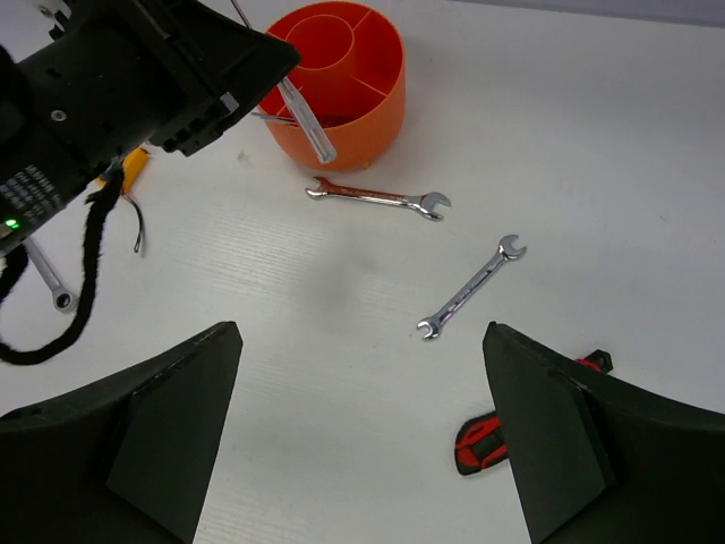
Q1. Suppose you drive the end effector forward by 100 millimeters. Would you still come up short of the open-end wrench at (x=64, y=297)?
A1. Yes.

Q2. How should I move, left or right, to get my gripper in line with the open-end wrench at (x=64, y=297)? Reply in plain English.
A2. My answer: left.

